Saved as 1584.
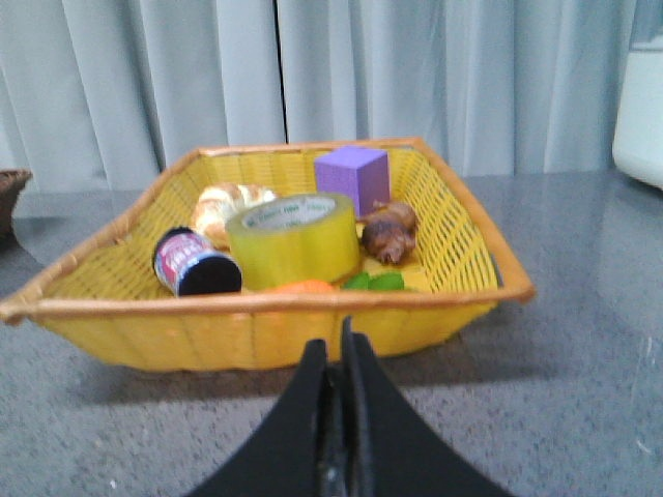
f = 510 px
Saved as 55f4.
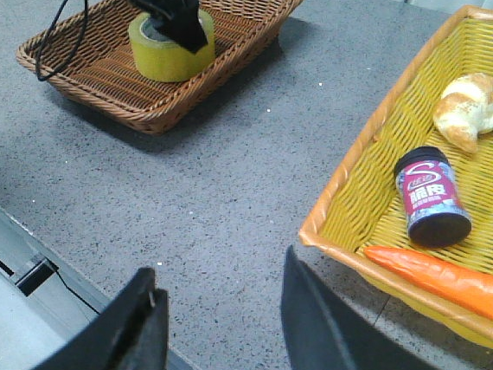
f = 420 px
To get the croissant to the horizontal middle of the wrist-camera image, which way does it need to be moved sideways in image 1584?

right

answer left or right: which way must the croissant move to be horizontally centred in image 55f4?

left

